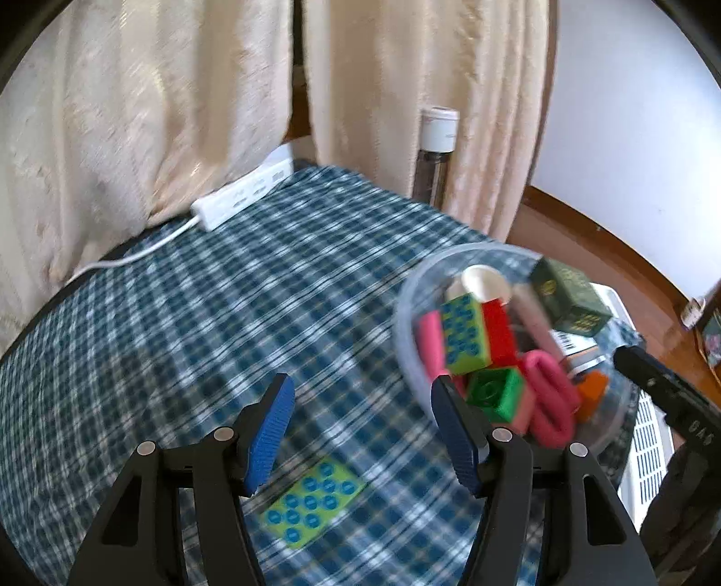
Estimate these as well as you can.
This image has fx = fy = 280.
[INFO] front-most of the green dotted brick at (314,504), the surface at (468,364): green dotted brick at (314,504)
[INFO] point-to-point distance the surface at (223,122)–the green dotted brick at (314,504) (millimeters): 427
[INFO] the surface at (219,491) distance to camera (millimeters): 48
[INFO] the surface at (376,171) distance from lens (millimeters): 552
